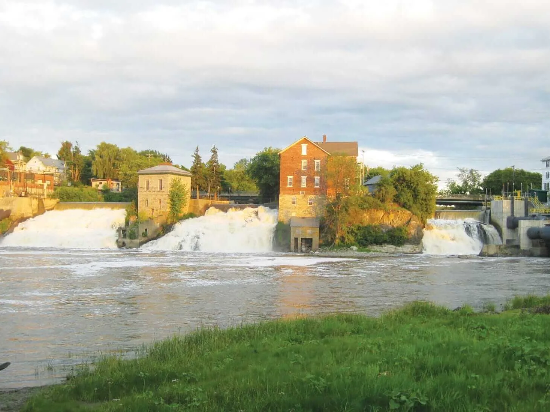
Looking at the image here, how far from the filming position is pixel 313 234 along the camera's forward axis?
56172mm

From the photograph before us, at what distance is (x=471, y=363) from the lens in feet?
23.4

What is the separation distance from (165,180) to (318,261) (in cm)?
2654

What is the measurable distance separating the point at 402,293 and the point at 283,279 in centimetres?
741

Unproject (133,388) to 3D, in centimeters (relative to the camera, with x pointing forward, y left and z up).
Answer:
(762, 198, -256)

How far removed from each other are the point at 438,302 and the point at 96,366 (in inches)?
543

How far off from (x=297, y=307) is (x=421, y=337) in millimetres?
9552

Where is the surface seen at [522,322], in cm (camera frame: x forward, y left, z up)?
(1103, -492, -232)

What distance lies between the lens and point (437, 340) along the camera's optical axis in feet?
29.4

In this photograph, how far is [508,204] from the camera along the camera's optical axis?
193ft

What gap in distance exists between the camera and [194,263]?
3894cm

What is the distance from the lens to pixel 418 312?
14.7 metres

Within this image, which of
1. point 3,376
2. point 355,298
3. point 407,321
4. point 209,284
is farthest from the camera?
point 209,284

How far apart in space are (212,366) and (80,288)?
17.2m

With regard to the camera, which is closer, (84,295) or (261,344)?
(261,344)

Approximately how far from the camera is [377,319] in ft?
44.0

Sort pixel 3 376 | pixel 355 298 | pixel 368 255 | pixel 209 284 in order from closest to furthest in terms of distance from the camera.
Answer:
1. pixel 3 376
2. pixel 355 298
3. pixel 209 284
4. pixel 368 255

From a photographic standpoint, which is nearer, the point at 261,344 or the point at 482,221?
the point at 261,344

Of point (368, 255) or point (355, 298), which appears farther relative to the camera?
point (368, 255)

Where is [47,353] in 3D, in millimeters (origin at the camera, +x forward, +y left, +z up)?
(11939, 4992, -3249)

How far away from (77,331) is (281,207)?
4733 centimetres

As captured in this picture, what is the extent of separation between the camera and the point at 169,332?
14111mm

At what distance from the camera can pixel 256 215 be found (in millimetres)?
62686
